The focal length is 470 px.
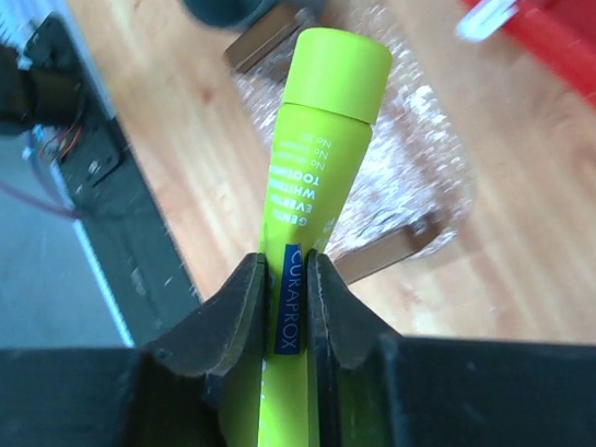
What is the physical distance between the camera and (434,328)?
38.0 centimetres

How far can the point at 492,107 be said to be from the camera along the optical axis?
336 millimetres

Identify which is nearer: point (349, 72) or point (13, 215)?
point (349, 72)

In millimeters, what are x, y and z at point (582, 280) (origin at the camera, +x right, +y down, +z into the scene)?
(195, 39, 327)

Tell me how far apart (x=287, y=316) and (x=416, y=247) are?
186mm

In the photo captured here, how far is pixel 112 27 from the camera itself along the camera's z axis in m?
0.49

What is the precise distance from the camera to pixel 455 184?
1.163 ft

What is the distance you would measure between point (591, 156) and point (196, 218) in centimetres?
34.1

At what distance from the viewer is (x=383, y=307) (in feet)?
1.30

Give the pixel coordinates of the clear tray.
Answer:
(405, 165)

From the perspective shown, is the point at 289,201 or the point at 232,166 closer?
the point at 289,201

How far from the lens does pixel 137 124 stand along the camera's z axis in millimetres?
496

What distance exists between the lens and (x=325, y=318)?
91mm

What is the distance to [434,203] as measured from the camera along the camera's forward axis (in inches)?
14.27

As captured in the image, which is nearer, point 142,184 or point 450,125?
point 450,125

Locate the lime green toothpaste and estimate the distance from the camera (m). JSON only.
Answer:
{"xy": [323, 110], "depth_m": 0.125}

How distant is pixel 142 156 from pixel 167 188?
0.05 metres

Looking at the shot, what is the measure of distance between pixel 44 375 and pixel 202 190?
1.453ft

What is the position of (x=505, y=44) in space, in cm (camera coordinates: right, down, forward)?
(14.5, -12.5, 32.6)
